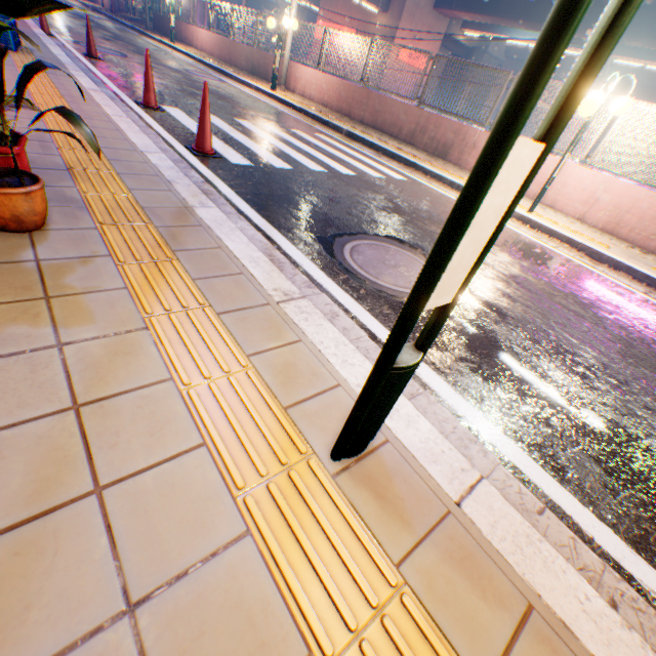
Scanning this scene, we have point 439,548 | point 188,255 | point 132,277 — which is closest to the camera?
point 439,548

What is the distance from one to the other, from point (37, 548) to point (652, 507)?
2773mm

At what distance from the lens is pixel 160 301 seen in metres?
1.73

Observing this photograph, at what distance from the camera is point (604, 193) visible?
7.02m

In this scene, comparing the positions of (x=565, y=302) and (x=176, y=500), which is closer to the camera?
(x=176, y=500)

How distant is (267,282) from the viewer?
2.15 meters

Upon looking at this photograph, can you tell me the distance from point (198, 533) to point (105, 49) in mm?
15048

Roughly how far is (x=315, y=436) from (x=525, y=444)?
4.51 feet

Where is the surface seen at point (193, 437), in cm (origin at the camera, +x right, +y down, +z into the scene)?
(-50, 40, 121)

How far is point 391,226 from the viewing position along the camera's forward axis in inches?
174

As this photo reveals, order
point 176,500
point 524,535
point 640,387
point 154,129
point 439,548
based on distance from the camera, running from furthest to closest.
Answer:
point 154,129, point 640,387, point 524,535, point 439,548, point 176,500

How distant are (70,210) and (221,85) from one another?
39.9ft

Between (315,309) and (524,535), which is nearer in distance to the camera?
(524,535)

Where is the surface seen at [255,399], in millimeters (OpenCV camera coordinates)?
(-311, 307, 1413)

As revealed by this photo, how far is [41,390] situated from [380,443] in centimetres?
132

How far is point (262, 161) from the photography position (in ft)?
17.1

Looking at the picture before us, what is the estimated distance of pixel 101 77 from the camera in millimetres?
6953

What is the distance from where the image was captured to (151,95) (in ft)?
19.0

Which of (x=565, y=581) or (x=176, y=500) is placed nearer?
(x=176, y=500)

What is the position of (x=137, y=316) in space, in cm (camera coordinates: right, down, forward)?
(-93, -6, 161)

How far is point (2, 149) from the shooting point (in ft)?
6.02

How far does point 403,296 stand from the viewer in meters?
2.96

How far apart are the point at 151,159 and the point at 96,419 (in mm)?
3132
